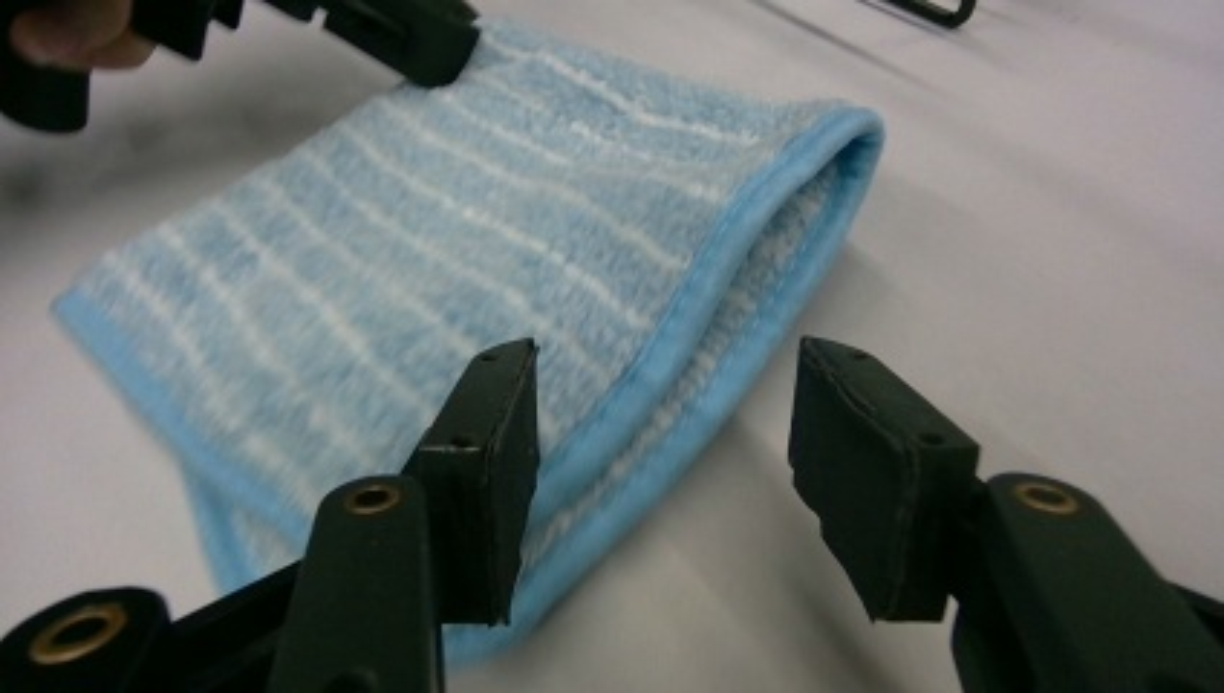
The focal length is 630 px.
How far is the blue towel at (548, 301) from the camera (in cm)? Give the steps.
True size ≈ 17.3 cm
Opposite edges: (196, 516), (864, 110)
Size in pixels = √((864 − 196)² + (516 − 110)²) = 782 px
Depth = focal length × true size / size in pixels = 630 × 17.3 / 782 = 13.9 cm
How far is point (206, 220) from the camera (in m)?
0.179
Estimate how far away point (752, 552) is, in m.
0.122
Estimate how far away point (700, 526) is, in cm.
12.6
